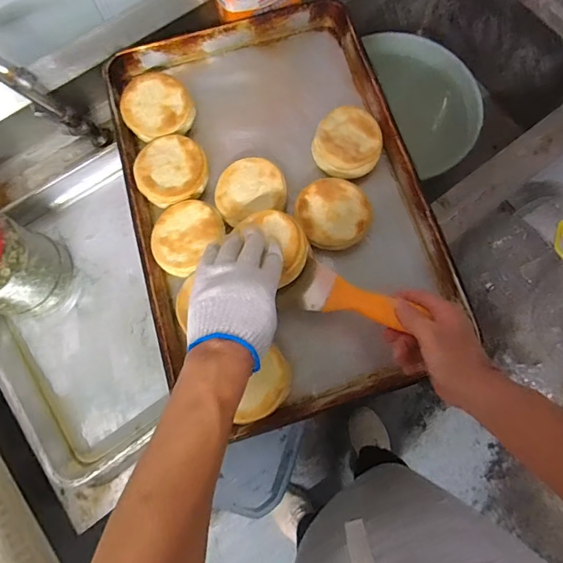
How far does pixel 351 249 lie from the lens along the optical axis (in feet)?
2.06

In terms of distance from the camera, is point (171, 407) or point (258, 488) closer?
point (171, 407)

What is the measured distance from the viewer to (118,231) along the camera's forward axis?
690 mm

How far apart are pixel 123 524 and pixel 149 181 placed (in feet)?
1.44

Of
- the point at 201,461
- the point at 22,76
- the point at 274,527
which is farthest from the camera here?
the point at 274,527

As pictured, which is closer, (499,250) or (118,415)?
(118,415)

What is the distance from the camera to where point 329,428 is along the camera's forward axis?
53.46 inches

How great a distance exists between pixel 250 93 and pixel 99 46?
0.26m

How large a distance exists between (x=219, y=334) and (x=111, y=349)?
0.32 meters

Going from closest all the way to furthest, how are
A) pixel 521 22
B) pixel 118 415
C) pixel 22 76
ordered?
pixel 22 76
pixel 118 415
pixel 521 22

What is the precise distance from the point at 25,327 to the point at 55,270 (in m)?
0.11

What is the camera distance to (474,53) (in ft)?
3.09

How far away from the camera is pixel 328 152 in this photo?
1.986ft

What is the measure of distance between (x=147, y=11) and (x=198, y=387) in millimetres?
653

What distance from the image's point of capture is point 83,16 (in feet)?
2.24

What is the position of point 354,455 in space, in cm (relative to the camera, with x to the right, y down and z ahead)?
(22.5, 53.0, 134.9)

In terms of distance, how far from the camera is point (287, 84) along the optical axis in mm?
690

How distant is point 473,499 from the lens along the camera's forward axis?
135.7 cm

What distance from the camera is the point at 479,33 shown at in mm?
897

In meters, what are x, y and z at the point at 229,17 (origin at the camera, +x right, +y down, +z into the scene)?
(-0.088, -0.446, 0.673)

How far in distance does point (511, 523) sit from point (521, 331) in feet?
1.96

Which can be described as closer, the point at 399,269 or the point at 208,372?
the point at 208,372

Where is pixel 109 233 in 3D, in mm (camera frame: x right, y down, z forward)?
(-282, -81, 694)
